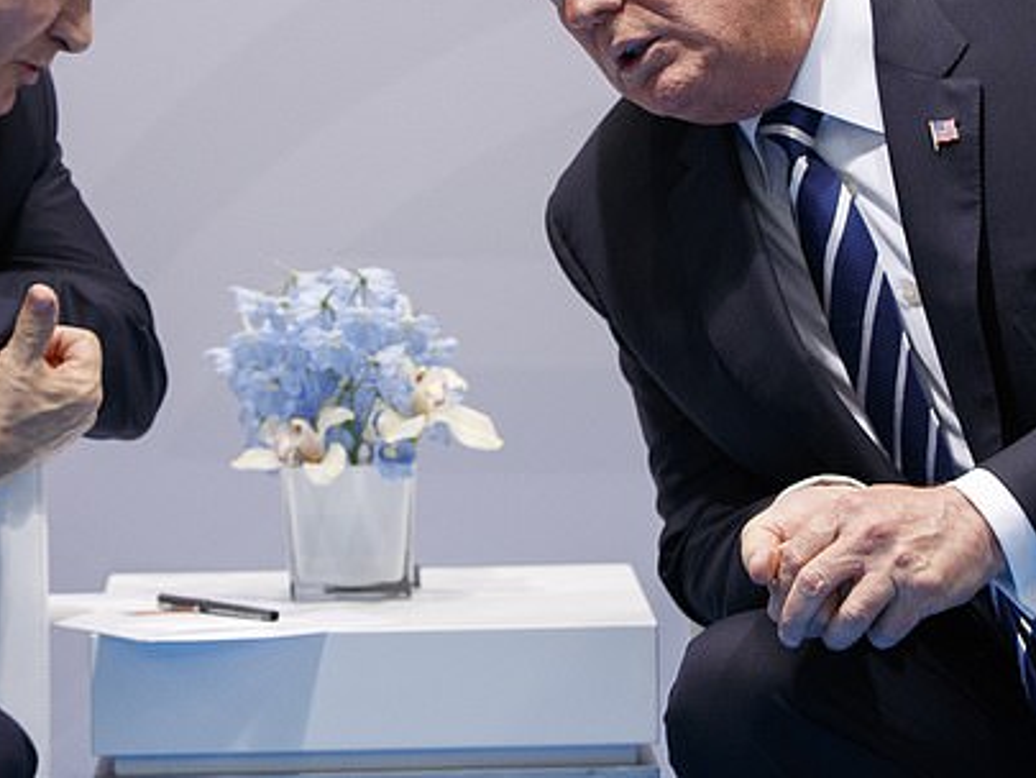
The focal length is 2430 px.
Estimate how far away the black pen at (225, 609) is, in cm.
284.6
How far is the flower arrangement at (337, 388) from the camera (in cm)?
295.1
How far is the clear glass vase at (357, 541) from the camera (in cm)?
294.1
